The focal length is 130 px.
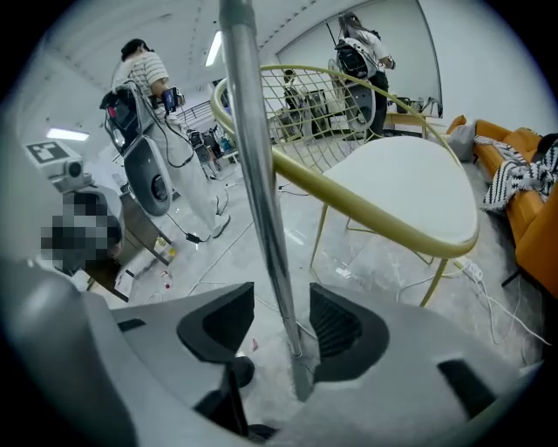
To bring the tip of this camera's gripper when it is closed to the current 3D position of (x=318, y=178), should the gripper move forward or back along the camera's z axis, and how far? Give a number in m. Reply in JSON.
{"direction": "back", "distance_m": 0.039}

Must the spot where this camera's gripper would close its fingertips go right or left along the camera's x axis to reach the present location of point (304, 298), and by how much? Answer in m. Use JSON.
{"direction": "right", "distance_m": 0.116}

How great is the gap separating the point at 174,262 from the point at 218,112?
4.708ft

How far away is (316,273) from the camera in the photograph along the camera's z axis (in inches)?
23.11

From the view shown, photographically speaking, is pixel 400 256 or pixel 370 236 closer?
pixel 400 256

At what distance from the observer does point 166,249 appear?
3.846 ft

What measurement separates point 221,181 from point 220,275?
228.1cm

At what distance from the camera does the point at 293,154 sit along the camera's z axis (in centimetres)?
216.5

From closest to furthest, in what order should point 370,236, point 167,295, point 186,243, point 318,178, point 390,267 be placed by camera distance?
point 318,178
point 390,267
point 370,236
point 167,295
point 186,243

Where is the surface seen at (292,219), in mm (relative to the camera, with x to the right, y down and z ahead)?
(92, 0, 939)

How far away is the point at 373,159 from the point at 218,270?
0.970 metres

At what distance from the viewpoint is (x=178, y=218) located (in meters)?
1.880

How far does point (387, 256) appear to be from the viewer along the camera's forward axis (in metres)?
0.508

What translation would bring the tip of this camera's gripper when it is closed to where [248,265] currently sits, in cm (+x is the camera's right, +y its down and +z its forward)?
(-18.5, 22.8, 65.4)

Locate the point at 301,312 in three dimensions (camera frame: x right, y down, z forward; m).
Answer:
(0.090, 0.387, 0.481)

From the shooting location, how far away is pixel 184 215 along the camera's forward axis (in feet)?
6.153

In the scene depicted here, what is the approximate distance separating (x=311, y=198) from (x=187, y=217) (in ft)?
5.822

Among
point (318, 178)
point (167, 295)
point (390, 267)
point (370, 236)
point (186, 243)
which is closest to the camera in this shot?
point (318, 178)

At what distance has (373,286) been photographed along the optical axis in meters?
0.445

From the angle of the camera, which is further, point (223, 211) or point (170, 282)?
point (223, 211)

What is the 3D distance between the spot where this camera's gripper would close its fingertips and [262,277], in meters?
0.626

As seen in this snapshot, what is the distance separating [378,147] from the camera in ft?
0.962

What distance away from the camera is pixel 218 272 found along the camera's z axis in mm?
790

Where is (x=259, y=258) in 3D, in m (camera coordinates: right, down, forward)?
(-0.123, 0.238, 0.774)

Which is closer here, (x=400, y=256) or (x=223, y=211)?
(x=400, y=256)

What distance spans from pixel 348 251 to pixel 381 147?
0.491 m

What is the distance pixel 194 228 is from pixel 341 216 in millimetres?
1525
